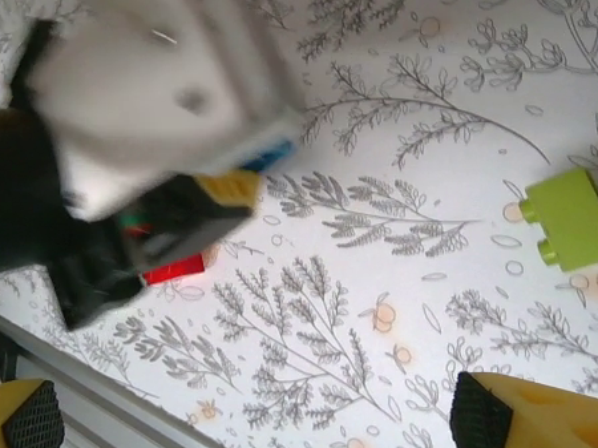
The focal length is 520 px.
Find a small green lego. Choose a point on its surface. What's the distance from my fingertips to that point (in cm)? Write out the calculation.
Where the fingertips would meet: at (256, 399), depth ≈ 9.3 cm
Small green lego: at (566, 202), depth ≈ 17.4 cm
Forward = object depth - fingertip depth = 17.4 - 9.3 = 8.1 cm
Right of the fingertips ≈ 10.6 cm
Down from the fingertips ≈ -3.5 cm
Distance = √(forward² + right² + down²) = √(8.1² + 10.6² + (-3.5)²) = 13.8 cm
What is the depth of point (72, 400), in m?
0.392
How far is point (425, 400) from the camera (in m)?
0.233
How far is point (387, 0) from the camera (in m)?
0.243
